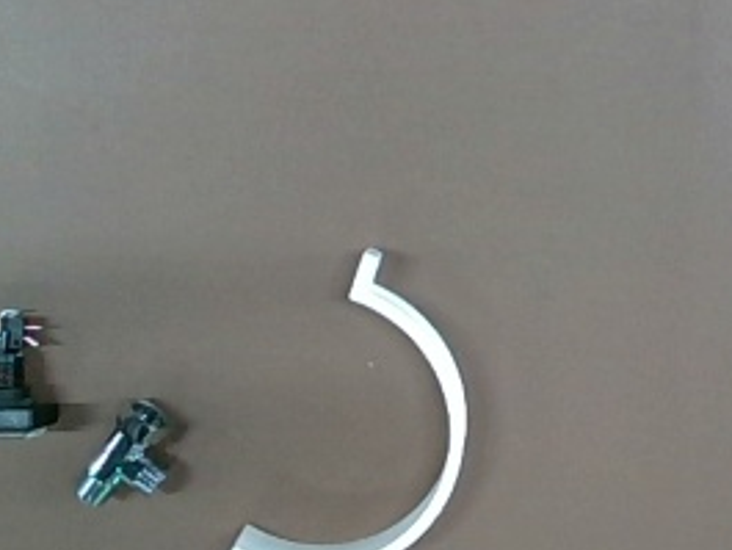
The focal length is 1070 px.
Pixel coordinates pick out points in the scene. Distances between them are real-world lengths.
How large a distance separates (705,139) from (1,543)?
441 mm

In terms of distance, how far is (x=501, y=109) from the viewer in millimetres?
550

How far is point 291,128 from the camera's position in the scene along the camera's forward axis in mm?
567

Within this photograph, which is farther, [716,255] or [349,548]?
[349,548]

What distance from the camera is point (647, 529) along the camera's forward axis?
57.7 centimetres

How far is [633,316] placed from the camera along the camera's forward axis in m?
0.558

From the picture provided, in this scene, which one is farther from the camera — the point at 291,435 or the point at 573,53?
the point at 291,435

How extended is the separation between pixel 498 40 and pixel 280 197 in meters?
0.141

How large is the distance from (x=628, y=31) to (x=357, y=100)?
5.72 inches

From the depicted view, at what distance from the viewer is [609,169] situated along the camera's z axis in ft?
1.795

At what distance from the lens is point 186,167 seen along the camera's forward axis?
1.898ft

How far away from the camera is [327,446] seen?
0.594 metres

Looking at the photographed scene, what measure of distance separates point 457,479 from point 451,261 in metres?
0.119

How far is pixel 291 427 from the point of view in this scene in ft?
1.952

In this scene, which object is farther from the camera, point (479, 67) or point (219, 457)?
point (219, 457)

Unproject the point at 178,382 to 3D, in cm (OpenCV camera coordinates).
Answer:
(-9.9, 5.7, 60.0)

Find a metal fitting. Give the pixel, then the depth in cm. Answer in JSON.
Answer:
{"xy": [131, 460], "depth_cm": 59.4}

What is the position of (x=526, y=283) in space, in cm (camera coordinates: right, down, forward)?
(8.5, 0.4, 56.4)
